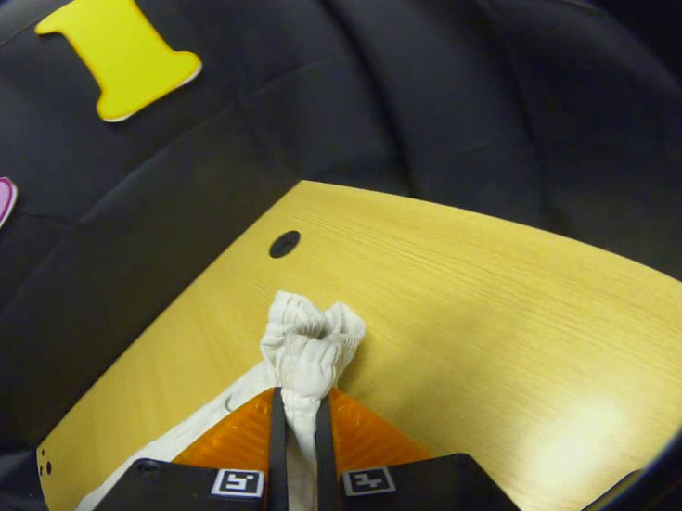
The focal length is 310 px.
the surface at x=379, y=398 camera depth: 214 mm
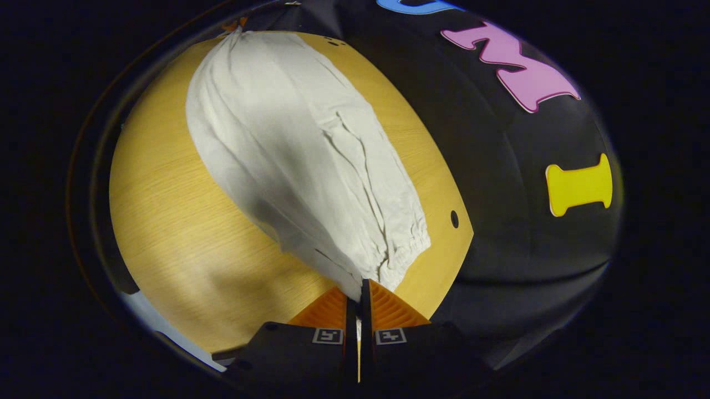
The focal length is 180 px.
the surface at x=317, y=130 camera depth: 234 mm
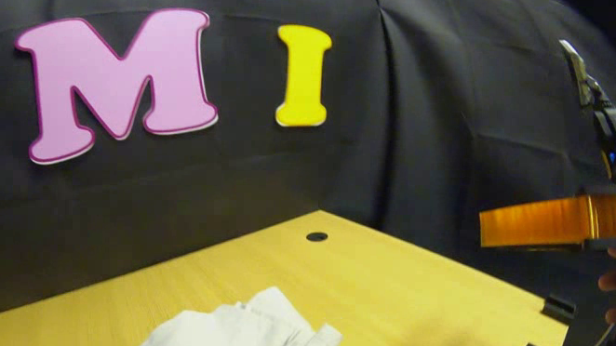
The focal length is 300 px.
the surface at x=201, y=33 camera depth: 492 mm
